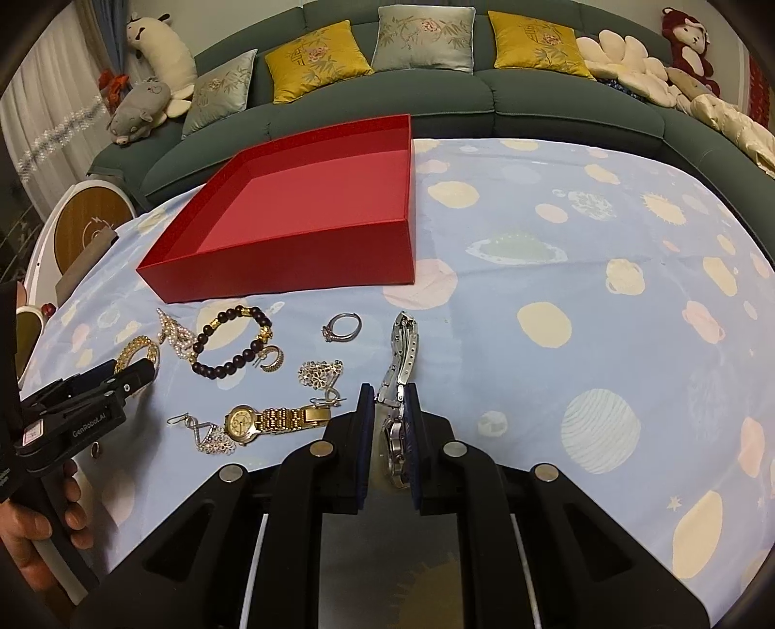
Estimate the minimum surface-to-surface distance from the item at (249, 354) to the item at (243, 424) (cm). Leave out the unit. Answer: 2.9
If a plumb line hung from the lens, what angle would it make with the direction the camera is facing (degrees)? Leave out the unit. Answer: 39
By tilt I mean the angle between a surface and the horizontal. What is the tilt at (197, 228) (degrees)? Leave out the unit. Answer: 89
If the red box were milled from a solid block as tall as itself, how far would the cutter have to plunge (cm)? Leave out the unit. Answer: 4.8
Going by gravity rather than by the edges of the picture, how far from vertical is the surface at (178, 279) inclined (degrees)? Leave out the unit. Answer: 1
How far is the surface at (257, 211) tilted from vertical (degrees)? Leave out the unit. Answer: 89
